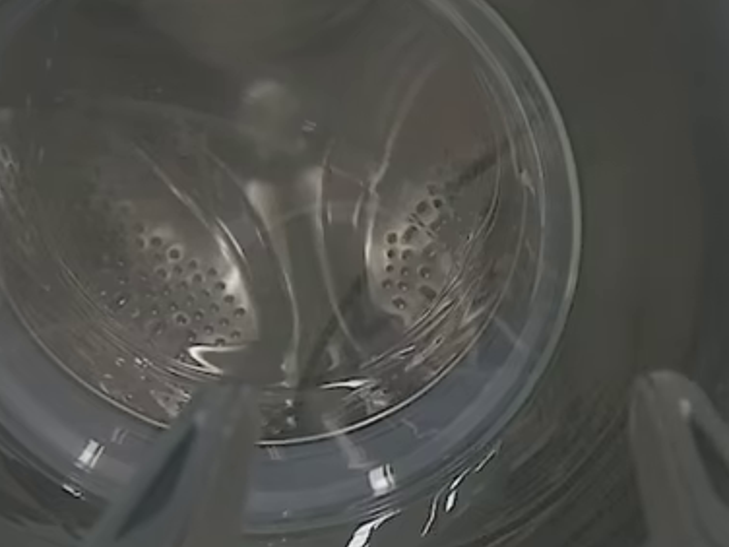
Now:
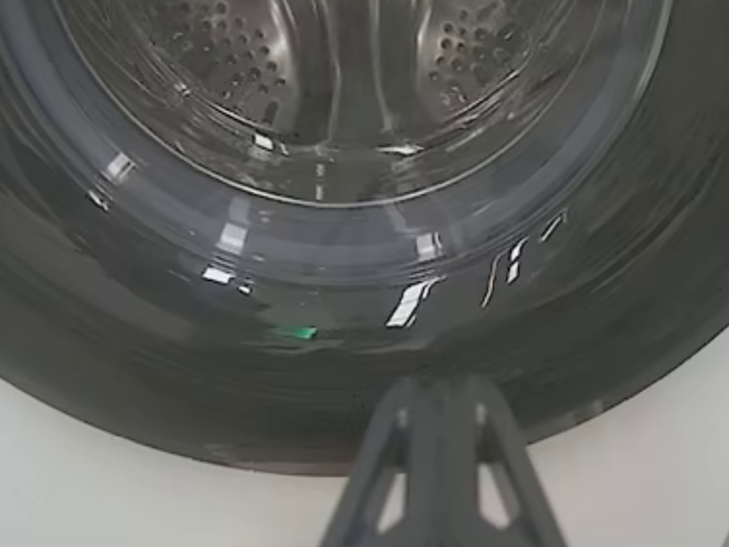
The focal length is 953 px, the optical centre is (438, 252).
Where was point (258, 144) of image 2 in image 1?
[222, 388]
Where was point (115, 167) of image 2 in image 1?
[86, 455]
